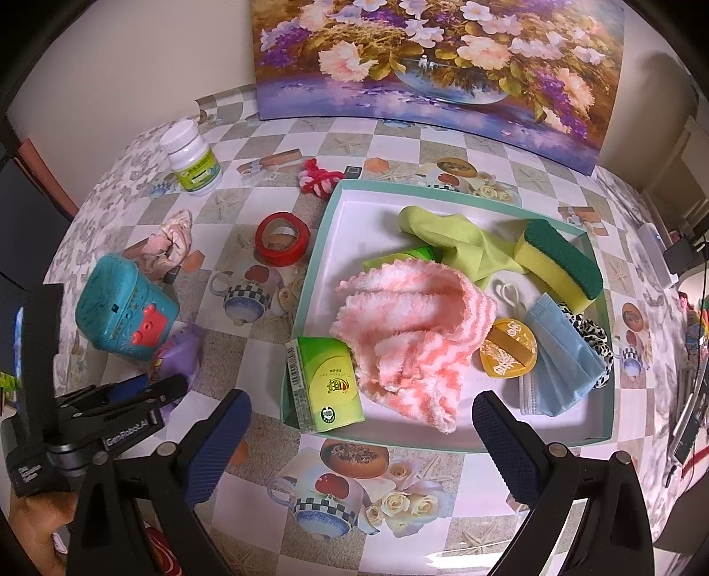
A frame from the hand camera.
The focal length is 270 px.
> How much farther into the scene does the spot at x=372, y=248 lie than the spot at x=421, y=227?
46 mm
> what is distance of the tray at x=309, y=275 to the camera
216 mm
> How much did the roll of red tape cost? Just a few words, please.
Can't tell from the photo.
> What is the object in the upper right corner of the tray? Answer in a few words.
A yellow and green sponge.
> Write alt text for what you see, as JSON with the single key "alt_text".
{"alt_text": "A robot gripper's view of a table with a patterned cloth, where a white tray with a green rim holds cloths and other household items, and more objects lie to its left."}
> Give me the range from the camera to the spot at x=269, y=385.
212 mm
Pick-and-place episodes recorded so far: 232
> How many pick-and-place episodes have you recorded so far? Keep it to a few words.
232 episodes.
